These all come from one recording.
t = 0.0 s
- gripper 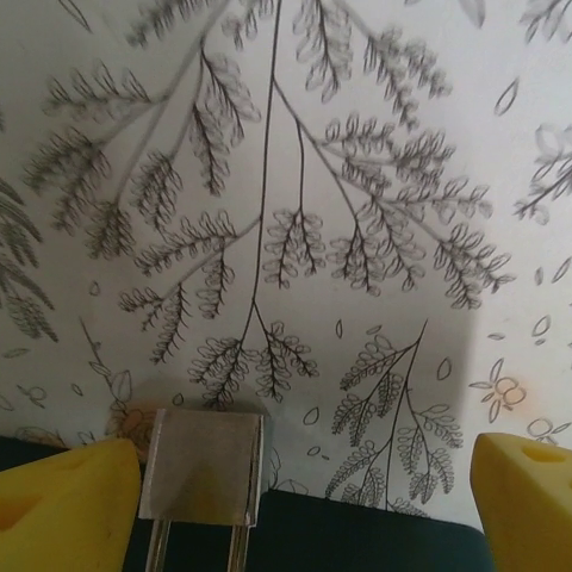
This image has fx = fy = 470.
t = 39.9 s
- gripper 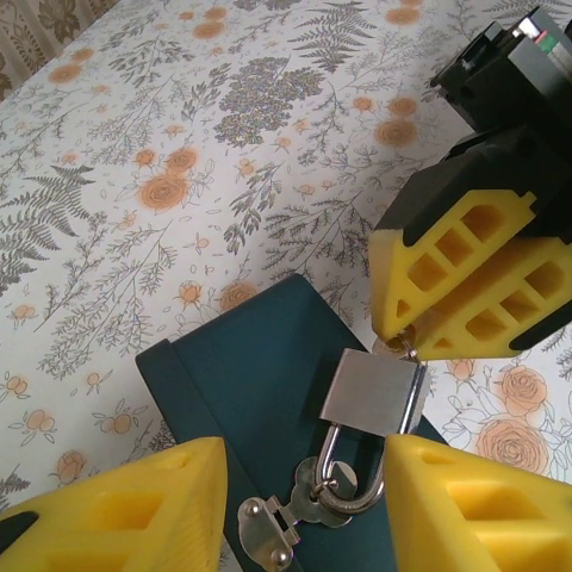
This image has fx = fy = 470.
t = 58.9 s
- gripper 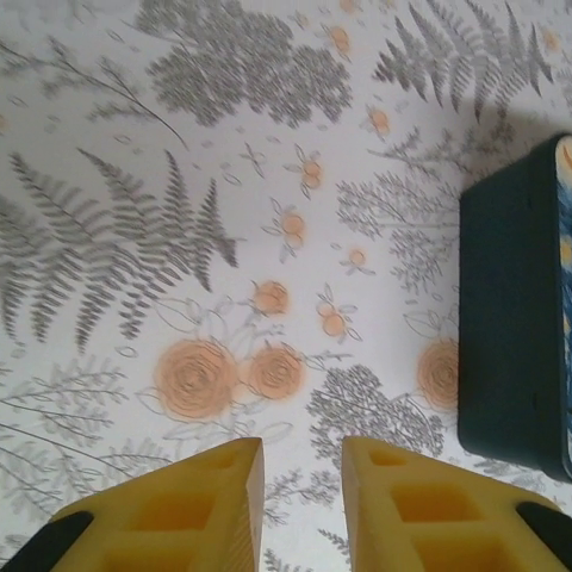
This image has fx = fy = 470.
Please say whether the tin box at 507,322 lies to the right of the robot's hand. Yes.
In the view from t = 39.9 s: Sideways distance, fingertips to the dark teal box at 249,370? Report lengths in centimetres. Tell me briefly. For the dark teal box at 249,370: 1.9 centimeters left.
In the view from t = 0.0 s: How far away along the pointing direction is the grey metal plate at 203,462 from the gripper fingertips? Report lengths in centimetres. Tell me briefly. Around 1.3 centimeters to go.
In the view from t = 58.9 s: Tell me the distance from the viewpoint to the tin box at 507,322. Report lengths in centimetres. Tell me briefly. Maybe 24.6 centimeters.
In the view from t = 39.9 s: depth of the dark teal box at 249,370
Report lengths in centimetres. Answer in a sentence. I'd say 17.3 centimeters.
